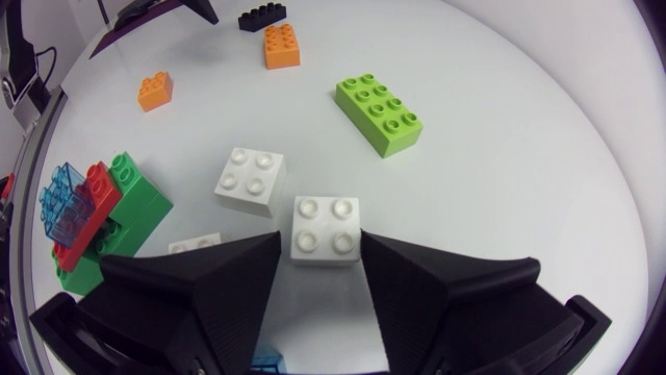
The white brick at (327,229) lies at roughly 10.7 cm from the camera.
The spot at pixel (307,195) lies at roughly 13.9 cm from the camera.
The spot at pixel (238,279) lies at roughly 6.4 cm from the camera.
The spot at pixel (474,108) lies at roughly 18.8 cm from the camera.
